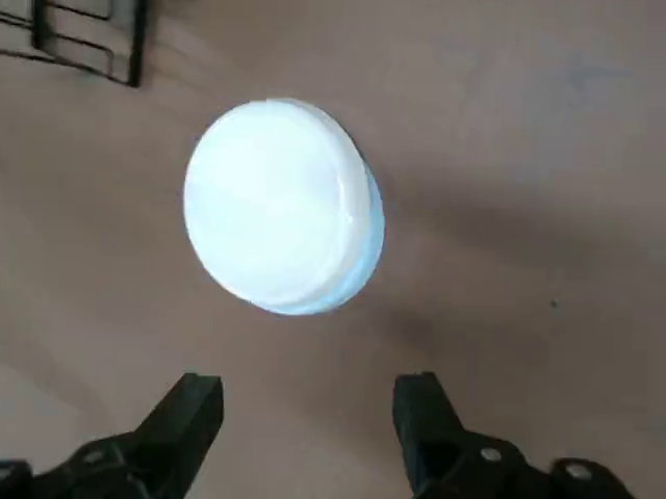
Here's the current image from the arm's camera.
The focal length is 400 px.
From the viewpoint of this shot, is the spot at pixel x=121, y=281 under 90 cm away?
yes
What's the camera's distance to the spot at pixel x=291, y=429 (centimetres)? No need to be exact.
~43 cm
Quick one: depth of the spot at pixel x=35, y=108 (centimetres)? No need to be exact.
~44 cm
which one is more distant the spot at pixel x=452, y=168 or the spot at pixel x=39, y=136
the spot at pixel x=39, y=136
